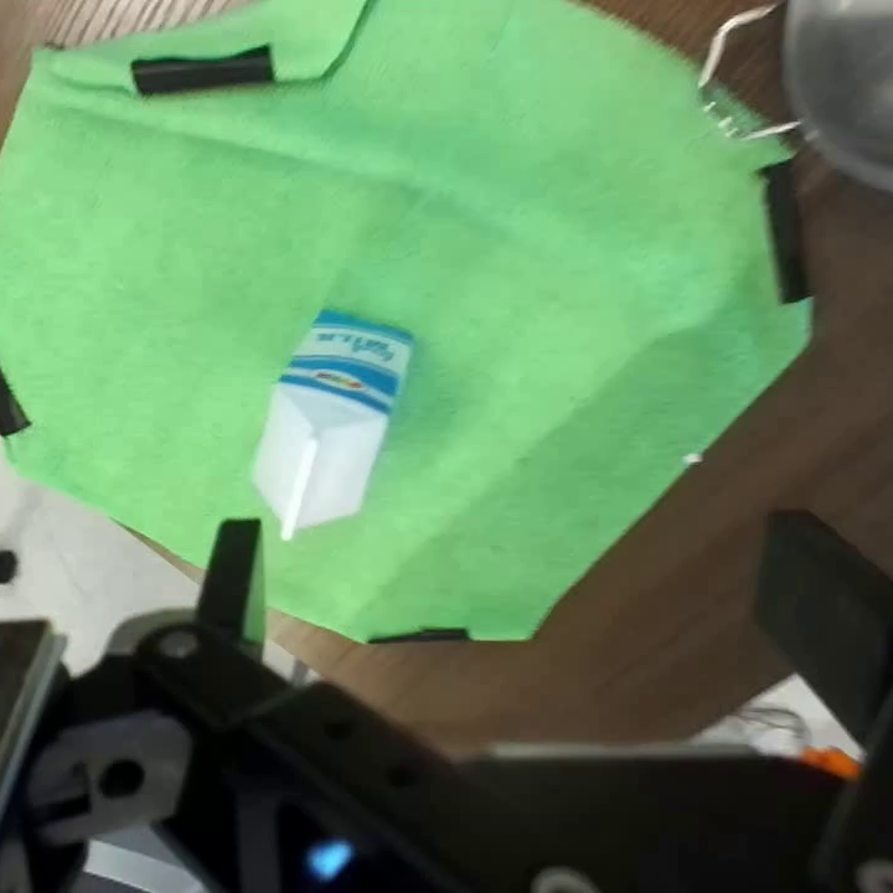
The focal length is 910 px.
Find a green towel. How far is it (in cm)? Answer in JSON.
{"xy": [479, 187], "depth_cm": 30.8}
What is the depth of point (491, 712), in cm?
43.9
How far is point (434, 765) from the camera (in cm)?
8.4
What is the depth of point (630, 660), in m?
0.408
